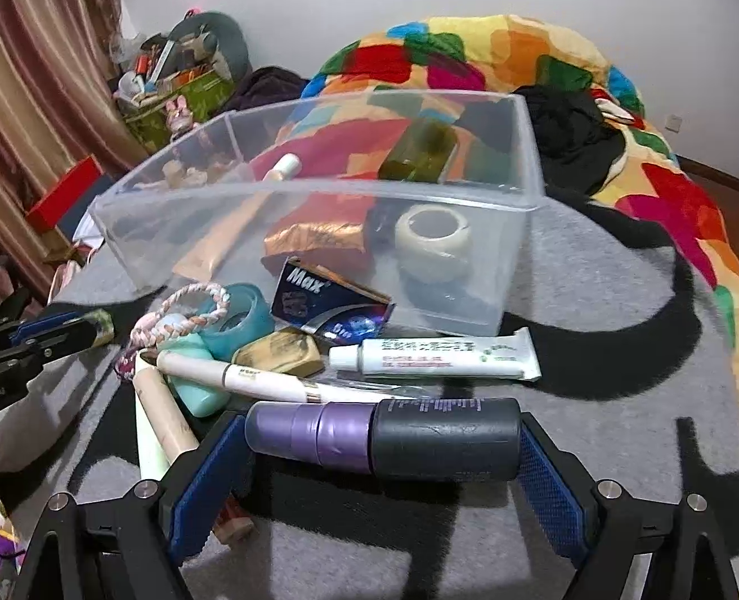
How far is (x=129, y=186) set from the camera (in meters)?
0.20

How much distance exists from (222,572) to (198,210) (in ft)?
0.50

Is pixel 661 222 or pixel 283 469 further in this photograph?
pixel 661 222

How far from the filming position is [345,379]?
0.14m

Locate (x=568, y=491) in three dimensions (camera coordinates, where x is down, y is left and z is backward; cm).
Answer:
(4.4, -4.7, -6.2)

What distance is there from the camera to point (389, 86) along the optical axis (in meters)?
0.62

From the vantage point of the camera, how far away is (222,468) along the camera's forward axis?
0.277 feet

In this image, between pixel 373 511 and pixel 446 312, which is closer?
pixel 373 511

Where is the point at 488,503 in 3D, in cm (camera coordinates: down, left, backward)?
(7.0, -4.2, -10.1)

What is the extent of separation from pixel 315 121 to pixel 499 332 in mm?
215

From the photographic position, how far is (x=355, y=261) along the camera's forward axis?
0.14m

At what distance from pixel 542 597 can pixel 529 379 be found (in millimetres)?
86

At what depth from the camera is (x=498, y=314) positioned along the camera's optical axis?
13.6 centimetres

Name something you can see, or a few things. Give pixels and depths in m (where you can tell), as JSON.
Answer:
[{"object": "plain white wall", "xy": [578, 2]}, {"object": "bed", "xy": [634, 244], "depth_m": 0.168}]

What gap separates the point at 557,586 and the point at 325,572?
0.08m

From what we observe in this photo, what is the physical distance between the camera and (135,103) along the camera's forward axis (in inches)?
51.29

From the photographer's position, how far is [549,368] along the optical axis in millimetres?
134

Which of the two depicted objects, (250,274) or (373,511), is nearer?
(373,511)
